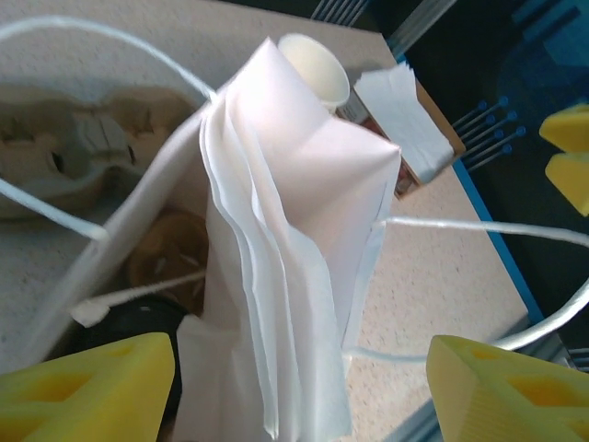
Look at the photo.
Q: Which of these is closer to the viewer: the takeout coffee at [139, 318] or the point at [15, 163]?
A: The takeout coffee at [139, 318] is closest.
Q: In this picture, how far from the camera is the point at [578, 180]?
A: It's about 22.7 centimetres away.
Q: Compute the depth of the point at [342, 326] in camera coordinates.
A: It's roughly 17.1 centimetres from the lens.
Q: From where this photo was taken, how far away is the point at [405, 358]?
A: Estimated at 48.6 centimetres.
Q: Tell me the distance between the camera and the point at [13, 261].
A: The point at [13, 261] sits about 31.8 centimetres away.
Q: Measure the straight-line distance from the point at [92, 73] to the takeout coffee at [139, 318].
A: That's roughly 34.1 centimetres.
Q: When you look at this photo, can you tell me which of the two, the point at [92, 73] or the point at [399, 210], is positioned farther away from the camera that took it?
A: That's the point at [399, 210].
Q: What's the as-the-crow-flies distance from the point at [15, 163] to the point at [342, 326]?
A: Approximately 30.3 centimetres.
